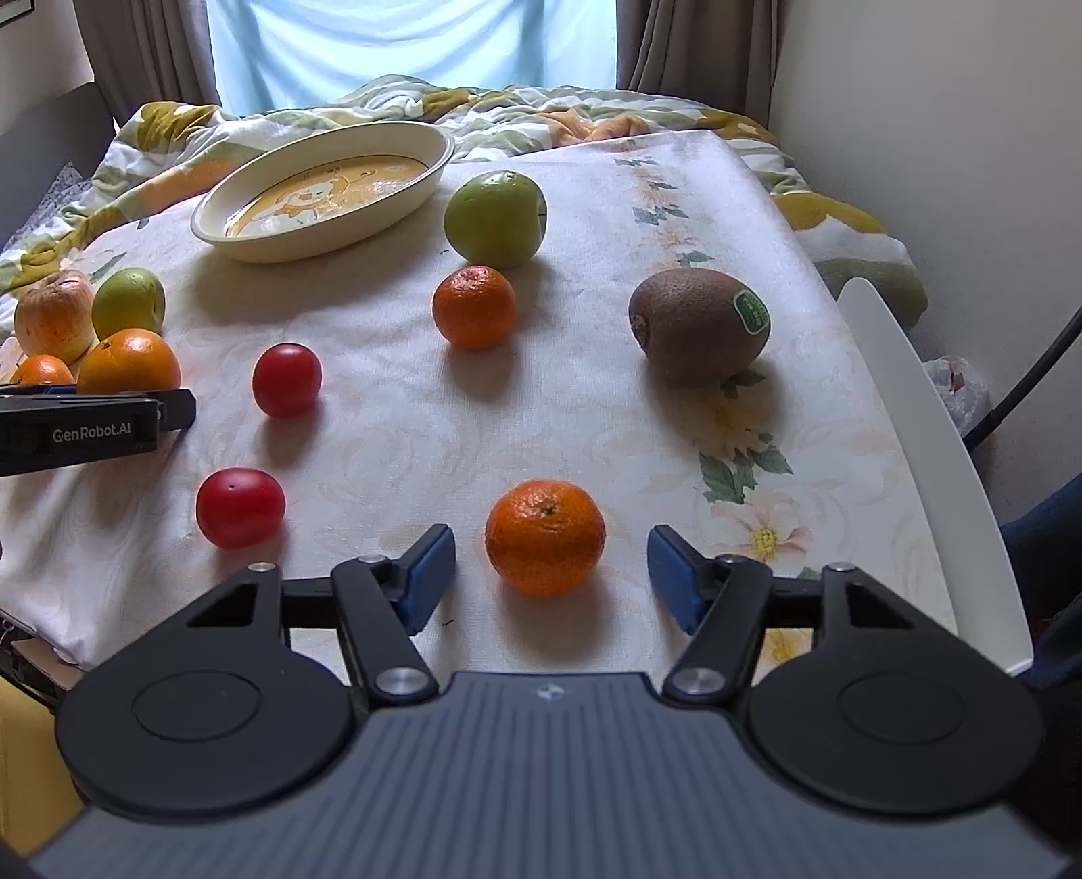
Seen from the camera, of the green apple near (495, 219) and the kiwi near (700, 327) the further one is the green apple.
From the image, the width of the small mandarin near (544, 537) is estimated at 3.4 centimetres.
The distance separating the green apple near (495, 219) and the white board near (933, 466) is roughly 22.2 centimetres.
